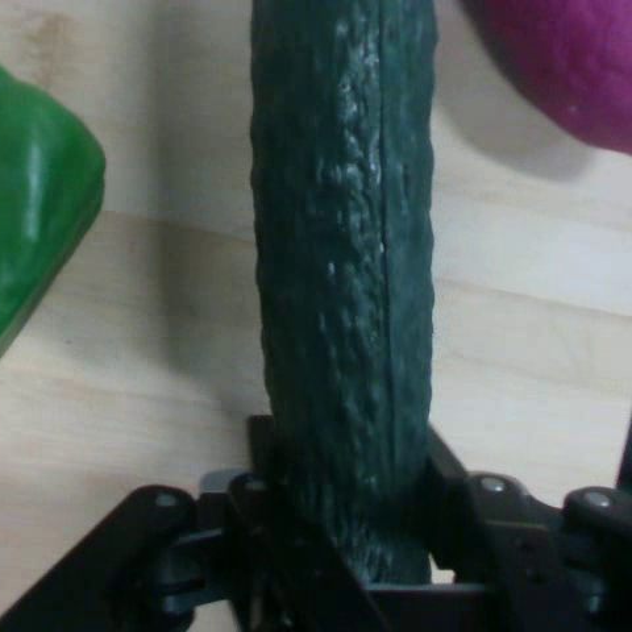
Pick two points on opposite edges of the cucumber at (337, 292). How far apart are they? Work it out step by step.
True span ≈ 3.2 cm
Edges: (258, 292), (433, 292)
Span in the image = 433 − 258 = 175 px
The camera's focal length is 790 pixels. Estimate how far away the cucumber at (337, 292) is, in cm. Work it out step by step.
Distance from the camera = focal length × true span ÷ span in the image = 790 × 3.2 ÷ 175 = 14.4 cm
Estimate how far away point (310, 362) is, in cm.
14.1
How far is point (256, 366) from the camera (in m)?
0.24
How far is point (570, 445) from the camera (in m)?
0.25
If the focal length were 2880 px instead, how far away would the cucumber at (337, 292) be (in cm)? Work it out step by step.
Distance from the camera = focal length × true span ÷ span in the image = 2880 × 3.2 ÷ 175 = 52.7 cm
